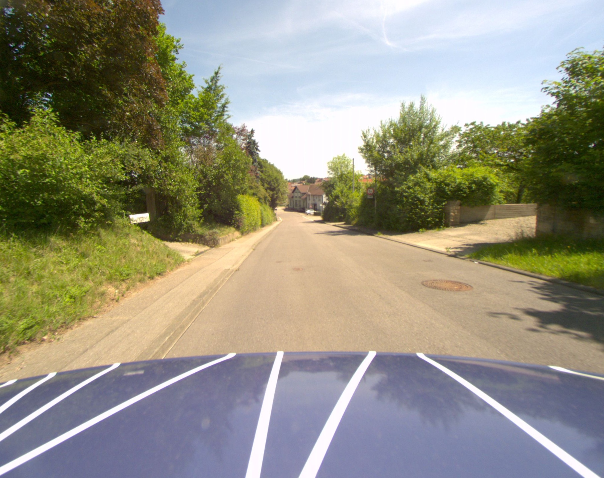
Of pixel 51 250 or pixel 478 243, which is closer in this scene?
pixel 51 250

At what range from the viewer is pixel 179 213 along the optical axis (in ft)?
36.2

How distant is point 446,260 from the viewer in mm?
8729

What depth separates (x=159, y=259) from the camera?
22.4ft

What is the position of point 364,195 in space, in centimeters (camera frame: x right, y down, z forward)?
(526, -377, 2360)

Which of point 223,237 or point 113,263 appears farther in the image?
point 223,237

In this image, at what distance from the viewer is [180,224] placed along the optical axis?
11439 mm

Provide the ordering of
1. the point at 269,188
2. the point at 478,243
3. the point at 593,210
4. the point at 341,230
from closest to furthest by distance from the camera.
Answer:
1. the point at 593,210
2. the point at 478,243
3. the point at 341,230
4. the point at 269,188

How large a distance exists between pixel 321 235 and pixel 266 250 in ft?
21.4

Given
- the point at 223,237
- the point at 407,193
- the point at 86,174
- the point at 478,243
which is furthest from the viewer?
the point at 407,193

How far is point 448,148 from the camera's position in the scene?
1781 centimetres

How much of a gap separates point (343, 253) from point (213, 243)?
18.1ft

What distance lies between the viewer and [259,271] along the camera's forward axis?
8091mm

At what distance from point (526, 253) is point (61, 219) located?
11.1m

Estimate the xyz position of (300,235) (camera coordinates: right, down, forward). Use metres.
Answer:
(-0.22, -0.32, 19.68)

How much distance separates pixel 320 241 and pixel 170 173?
27.3 ft

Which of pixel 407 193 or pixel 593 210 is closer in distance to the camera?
pixel 593 210

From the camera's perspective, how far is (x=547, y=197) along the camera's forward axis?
8.47 metres

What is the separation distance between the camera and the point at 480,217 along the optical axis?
14929mm

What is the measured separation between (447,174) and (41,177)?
16.2 m

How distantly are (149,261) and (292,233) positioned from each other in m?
15.5

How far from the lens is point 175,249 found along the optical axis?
10.3 metres

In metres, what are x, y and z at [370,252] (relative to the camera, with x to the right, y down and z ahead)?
(2.49, 0.48, 10.47)
